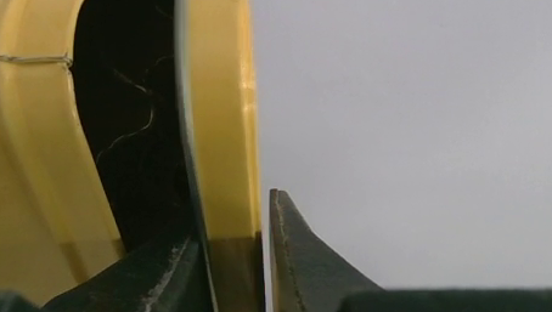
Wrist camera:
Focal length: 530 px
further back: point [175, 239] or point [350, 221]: Point [350, 221]
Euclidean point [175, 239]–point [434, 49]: 46.4 cm
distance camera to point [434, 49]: 51.6 cm
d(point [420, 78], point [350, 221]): 17.3 cm
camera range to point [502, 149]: 54.7 cm
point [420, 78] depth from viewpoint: 52.7 cm
